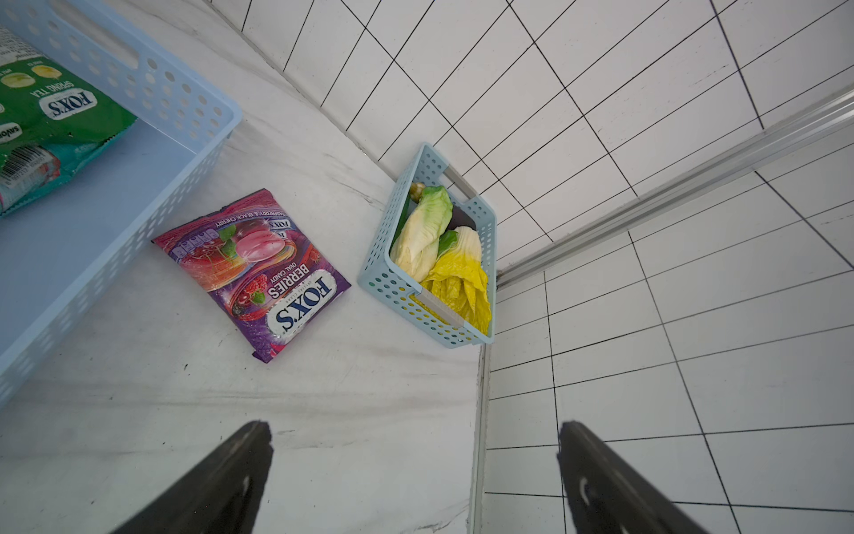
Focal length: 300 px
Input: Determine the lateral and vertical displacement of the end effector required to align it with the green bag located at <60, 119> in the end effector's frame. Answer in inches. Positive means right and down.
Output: [-11.6, -3.2]
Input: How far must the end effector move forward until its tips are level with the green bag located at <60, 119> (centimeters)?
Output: 20.5
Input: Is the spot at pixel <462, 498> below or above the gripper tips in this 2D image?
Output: below
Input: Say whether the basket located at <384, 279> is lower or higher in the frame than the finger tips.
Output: higher
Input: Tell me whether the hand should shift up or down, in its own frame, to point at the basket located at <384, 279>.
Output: down
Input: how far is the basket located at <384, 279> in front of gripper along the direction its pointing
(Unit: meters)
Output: 0.280
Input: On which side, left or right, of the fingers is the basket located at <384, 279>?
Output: left
